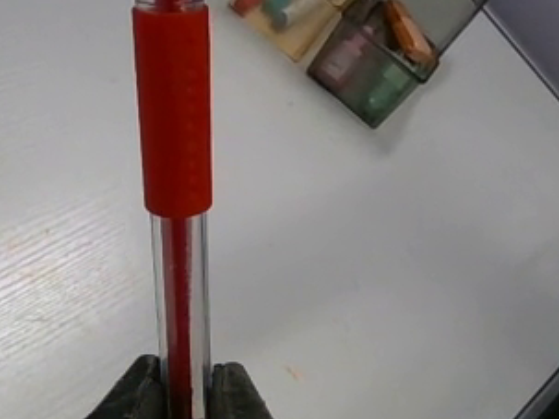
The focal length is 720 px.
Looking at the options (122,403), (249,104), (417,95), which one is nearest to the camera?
(122,403)

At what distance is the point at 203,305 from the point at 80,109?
1.237 feet

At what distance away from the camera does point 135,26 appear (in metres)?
0.10

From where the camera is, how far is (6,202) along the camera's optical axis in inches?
16.13

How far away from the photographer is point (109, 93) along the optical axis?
0.49 m

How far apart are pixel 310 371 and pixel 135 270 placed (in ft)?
0.42

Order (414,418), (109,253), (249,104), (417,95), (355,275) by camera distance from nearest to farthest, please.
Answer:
(109,253) < (414,418) < (355,275) < (249,104) < (417,95)

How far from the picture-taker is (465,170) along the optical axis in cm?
62.7

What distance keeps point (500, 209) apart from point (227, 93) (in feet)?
0.82

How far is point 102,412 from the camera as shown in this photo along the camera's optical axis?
0.11 m

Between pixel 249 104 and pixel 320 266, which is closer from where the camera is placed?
pixel 320 266

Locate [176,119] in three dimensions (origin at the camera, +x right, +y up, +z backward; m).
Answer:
(-0.015, 0.013, -0.104)

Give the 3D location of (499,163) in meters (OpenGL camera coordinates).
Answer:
(0.190, 0.039, -0.655)

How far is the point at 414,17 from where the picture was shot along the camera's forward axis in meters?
0.68

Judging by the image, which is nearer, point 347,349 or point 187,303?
point 187,303

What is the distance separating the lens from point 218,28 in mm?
576

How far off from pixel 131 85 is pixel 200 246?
15.98 inches

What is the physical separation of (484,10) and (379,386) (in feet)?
1.55

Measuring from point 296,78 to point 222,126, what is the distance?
0.09m

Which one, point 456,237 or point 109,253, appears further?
point 456,237

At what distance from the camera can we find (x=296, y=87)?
0.58 m

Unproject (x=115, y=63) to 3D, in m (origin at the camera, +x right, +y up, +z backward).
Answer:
(-0.114, 0.100, -0.505)

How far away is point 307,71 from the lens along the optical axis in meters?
0.60
